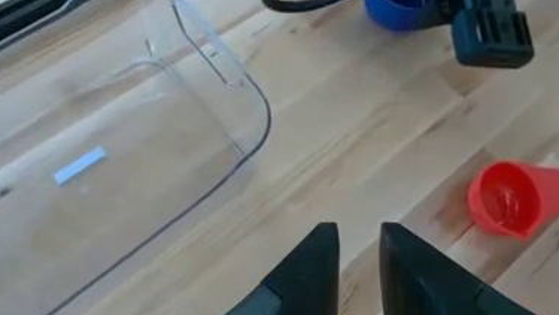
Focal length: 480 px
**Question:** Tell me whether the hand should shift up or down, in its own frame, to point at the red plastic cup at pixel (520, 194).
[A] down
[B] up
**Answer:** [A] down

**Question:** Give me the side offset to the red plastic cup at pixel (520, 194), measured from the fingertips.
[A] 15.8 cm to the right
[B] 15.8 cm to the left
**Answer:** [A] 15.8 cm to the right

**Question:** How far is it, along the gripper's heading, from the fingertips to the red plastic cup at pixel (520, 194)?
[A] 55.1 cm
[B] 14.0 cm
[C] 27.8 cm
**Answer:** [C] 27.8 cm

